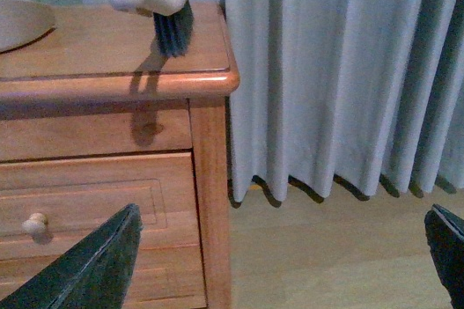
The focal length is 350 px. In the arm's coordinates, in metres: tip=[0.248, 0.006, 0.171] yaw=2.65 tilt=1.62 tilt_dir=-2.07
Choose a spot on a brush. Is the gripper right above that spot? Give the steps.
Brush: at (174, 28)
Going straight down, the gripper lands: below the picture
Offset right in the picture ≈ -0.099 m
Offset up in the picture ≈ 0.355 m
Picture right, in the arm's axes = (cos(yaw), sin(yaw)) = (cos(2.65), sin(2.65)) = (-0.882, 0.472)
Picture up, in the arm's axes = (-sin(yaw), cos(yaw)) = (-0.472, -0.882)
Move = offset right · picture right + offset up · picture up = -0.099 · (-0.882, 0.472) + 0.355 · (-0.472, -0.882) = (-0.080, -0.360) m
Goal = tip + move = (0.248, 0.006) + (-0.080, -0.360) = (0.168, -0.354) m
Length of the move = √((-0.080)² + (-0.360)²) = 0.369 m
Lined up (within 0.02 m)? 0.369 ≥ 0.02, so no
